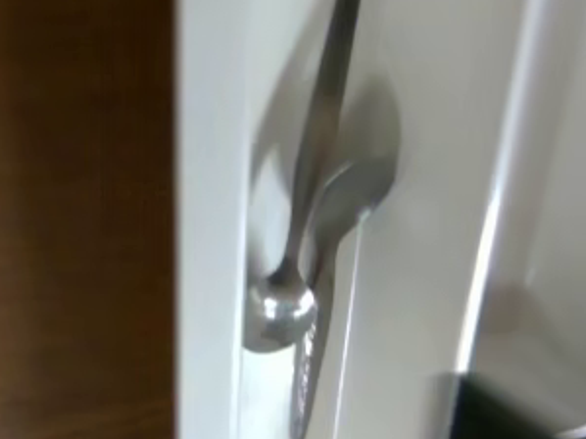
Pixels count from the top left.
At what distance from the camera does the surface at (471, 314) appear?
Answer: About 20.6 centimetres
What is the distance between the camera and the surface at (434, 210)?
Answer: About 20.3 centimetres
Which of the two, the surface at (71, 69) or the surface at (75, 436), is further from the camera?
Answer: The surface at (75, 436)
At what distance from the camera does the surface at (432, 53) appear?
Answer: About 18.8 centimetres
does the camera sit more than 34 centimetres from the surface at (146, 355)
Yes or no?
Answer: No
